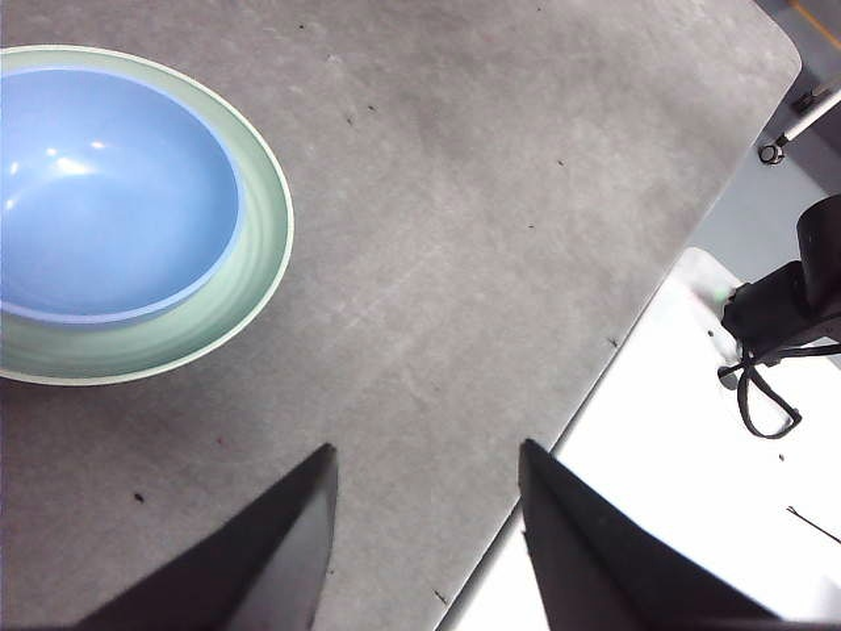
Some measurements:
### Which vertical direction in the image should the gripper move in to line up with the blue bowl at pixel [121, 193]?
Up.

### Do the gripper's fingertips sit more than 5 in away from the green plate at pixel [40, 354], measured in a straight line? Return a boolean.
True

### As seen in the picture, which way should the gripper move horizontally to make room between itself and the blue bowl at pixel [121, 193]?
Right.

